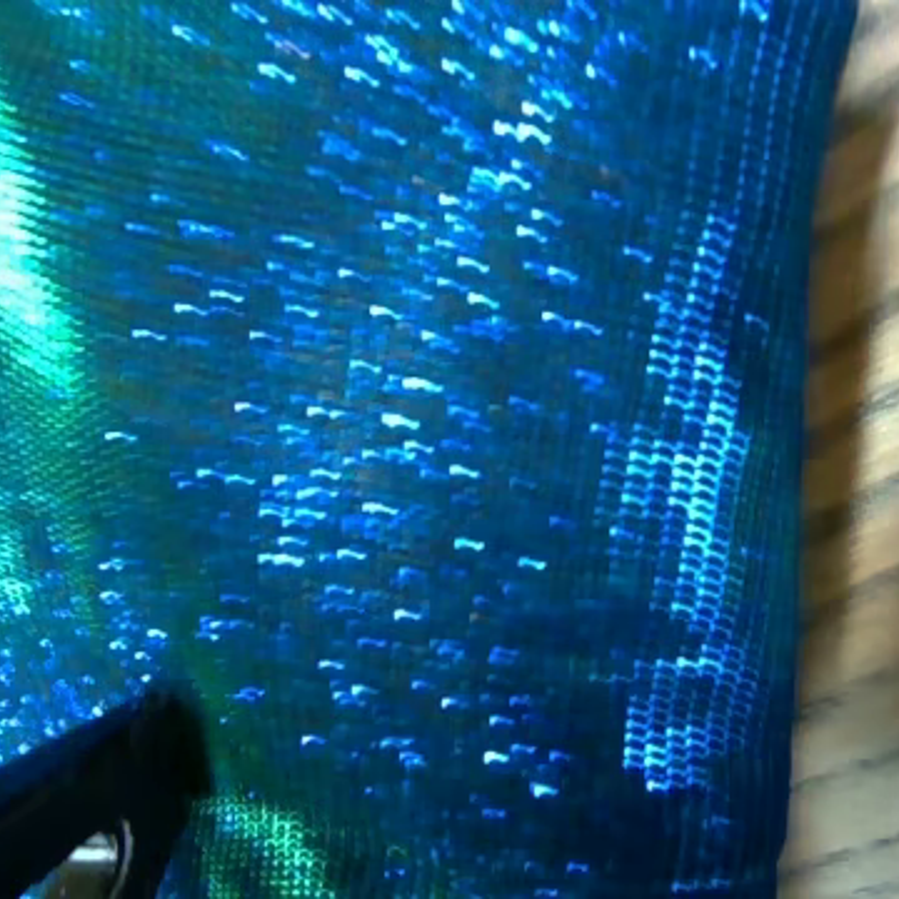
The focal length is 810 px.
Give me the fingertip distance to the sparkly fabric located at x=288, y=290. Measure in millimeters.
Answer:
65 mm
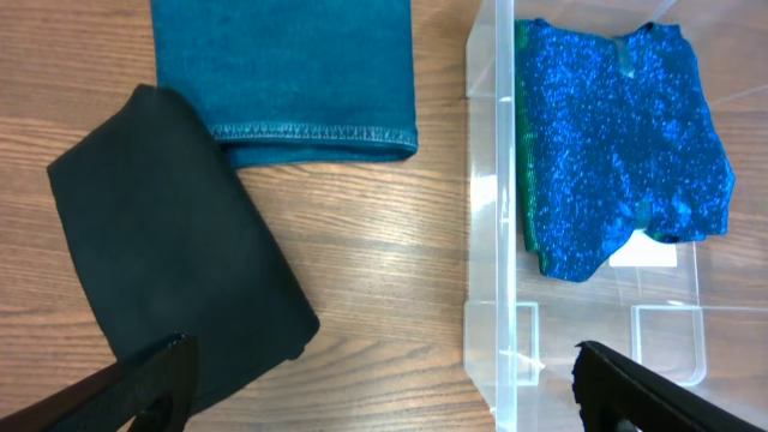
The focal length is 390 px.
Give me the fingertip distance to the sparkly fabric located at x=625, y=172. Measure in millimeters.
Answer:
346 mm
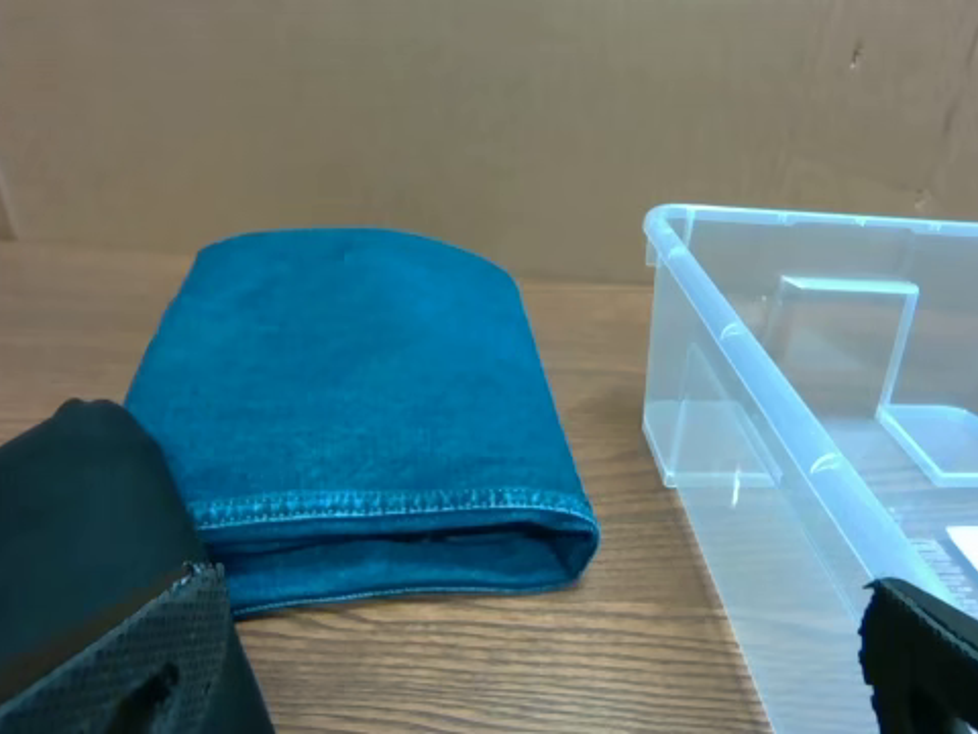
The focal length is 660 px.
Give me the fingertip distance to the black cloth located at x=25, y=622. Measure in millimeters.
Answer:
193 mm
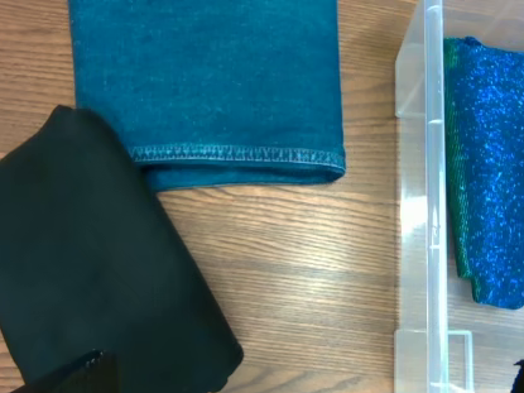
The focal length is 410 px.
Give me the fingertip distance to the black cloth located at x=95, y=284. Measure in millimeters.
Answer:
259 mm
